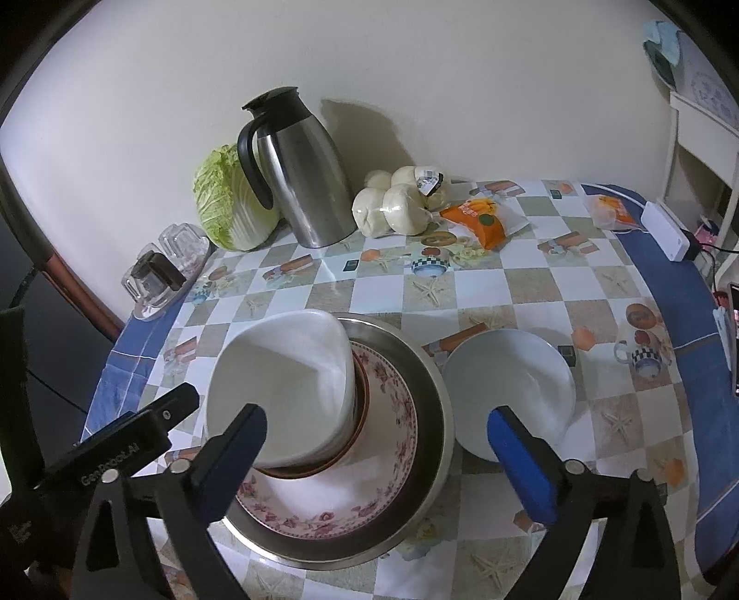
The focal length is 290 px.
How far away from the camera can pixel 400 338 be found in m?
0.247

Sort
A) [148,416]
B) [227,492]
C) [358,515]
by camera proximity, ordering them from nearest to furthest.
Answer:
[227,492], [148,416], [358,515]

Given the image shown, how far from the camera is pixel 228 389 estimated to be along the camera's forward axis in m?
0.186

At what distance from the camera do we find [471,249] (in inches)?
14.69

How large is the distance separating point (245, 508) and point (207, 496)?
174 millimetres

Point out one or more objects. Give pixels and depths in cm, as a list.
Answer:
- dark metal pan (430, 393): 21.4 cm
- separate white bowl (513, 379): 23.9 cm
- floral plate (384, 462): 20.8 cm
- steel thermos jug (296, 171): 36.9 cm
- napa cabbage (227, 199): 40.6 cm
- red-rimmed bowl (360, 416): 17.1 cm

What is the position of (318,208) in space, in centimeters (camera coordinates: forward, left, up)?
(41.9, 8.9, 18.7)

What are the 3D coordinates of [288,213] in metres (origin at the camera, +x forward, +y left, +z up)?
(0.433, 0.143, 0.187)

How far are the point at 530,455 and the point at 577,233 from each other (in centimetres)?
42.1

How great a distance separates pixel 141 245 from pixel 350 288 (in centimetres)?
81.9

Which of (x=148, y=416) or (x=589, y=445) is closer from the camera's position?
(x=148, y=416)

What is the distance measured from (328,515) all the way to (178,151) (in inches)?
28.75

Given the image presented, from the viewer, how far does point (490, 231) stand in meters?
0.347

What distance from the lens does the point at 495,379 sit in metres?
0.244

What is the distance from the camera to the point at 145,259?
1.499 ft

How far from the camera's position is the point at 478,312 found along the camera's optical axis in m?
0.310

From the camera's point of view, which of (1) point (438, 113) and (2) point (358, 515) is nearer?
(2) point (358, 515)

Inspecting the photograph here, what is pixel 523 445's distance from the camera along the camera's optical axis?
7.4cm
